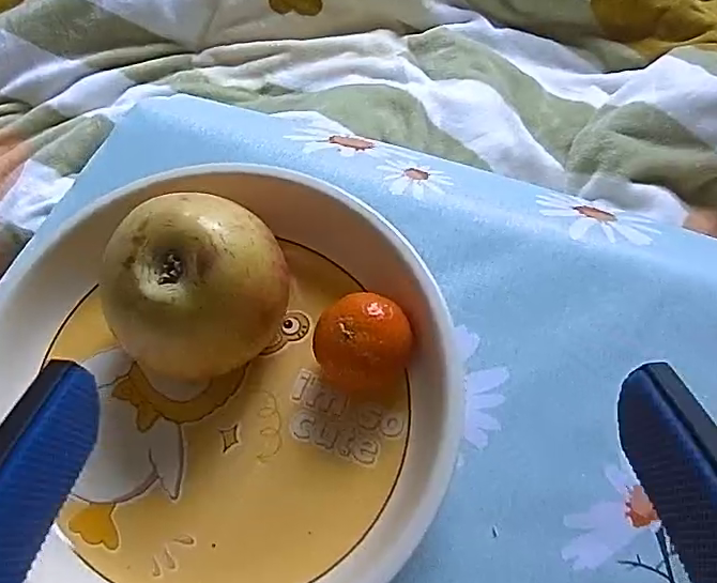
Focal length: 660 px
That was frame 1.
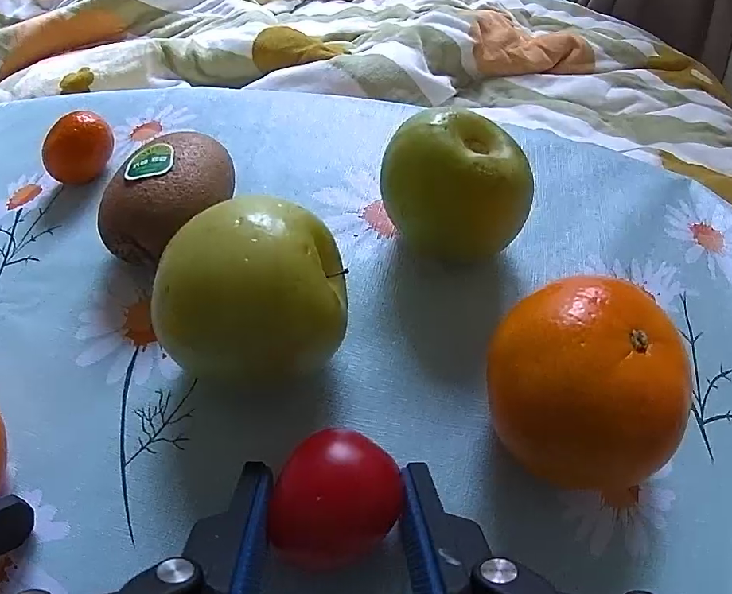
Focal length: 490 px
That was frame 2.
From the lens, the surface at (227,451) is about 13 cm away.
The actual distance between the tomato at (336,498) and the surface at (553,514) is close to 6 cm.
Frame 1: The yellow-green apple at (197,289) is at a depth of 22 cm.
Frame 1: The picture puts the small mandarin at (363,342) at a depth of 23 cm.
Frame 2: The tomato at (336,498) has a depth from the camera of 10 cm.
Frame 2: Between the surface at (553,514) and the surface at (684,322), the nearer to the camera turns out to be the surface at (553,514).
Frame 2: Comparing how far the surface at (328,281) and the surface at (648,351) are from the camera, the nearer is the surface at (648,351).
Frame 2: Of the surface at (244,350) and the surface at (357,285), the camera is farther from the surface at (357,285).
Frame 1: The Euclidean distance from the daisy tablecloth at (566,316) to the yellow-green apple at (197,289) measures 15 cm.
